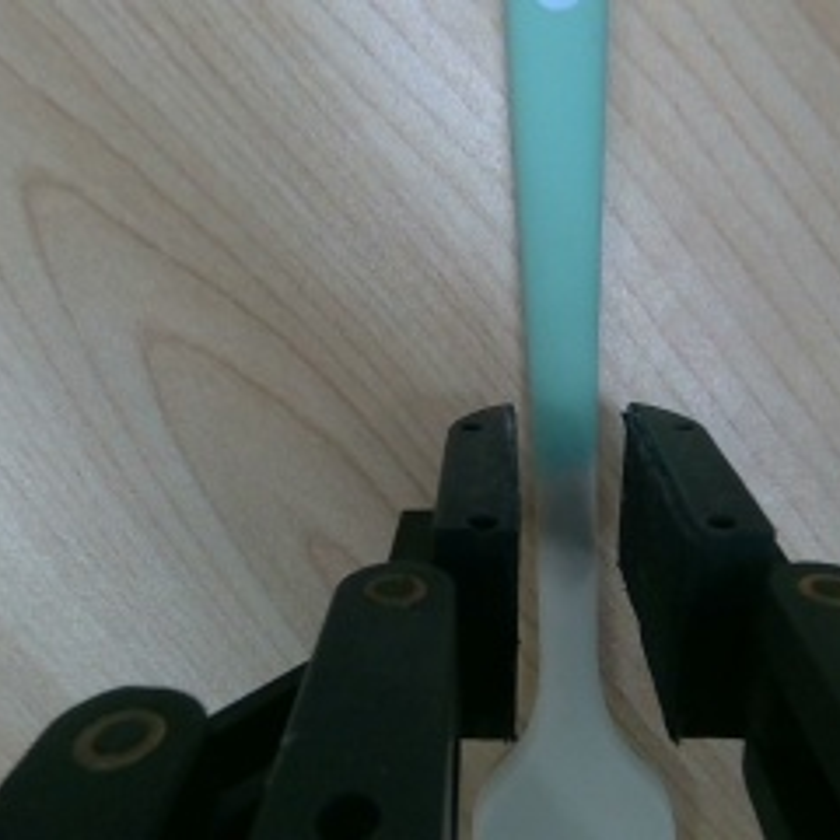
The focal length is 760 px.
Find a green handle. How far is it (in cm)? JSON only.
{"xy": [547, 110], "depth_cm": 10.8}
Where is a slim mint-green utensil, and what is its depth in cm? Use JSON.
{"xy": [572, 789], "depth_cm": 10.4}
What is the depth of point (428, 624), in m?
0.07
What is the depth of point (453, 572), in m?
0.07
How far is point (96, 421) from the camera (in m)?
0.12
